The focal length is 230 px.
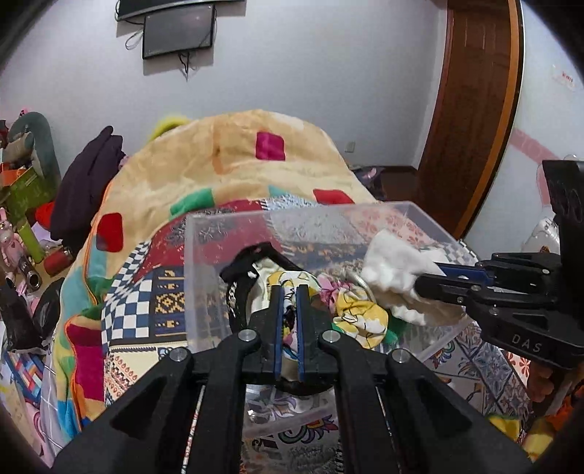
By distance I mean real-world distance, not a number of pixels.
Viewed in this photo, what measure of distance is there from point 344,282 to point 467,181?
1999 millimetres

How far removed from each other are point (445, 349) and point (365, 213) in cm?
17.5

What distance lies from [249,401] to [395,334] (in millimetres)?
129

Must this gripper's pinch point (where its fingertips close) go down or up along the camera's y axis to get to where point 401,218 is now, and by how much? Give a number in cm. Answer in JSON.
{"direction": "up", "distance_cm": 5.7}

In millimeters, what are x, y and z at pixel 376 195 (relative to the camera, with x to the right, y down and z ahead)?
(590, -282, 1481)

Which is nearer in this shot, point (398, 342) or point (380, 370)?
point (380, 370)

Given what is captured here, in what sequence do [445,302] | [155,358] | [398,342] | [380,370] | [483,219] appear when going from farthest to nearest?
[483,219], [398,342], [155,358], [445,302], [380,370]

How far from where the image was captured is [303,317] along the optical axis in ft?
0.31

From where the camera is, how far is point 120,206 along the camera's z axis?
409mm

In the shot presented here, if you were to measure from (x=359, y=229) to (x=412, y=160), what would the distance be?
226.6 cm

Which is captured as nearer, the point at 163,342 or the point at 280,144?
the point at 163,342

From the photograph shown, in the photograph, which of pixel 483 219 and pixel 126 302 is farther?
pixel 483 219

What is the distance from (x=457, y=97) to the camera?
49.83 inches

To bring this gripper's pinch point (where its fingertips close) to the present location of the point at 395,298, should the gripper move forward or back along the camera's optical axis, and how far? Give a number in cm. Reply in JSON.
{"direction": "forward", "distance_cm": 2.0}

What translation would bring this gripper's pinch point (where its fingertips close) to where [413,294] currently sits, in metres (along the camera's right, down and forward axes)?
(0.086, 0.007, 0.008)

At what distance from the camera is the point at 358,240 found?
0.25 m

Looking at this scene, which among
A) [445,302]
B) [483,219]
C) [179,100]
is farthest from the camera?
[179,100]

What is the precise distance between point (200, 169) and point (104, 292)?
14.33 inches

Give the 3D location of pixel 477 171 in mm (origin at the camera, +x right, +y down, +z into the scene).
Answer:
(1516, -527, 1317)

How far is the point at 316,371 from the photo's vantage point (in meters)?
0.07

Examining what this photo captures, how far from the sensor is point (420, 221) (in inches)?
9.49

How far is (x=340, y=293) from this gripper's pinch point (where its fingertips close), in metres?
0.04

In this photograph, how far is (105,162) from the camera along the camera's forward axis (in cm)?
47.9

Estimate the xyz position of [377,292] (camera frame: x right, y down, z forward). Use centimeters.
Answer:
(6.3, 4.2, 15.5)

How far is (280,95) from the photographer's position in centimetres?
122.4

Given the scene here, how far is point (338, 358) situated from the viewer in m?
0.07

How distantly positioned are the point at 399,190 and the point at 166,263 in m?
1.89
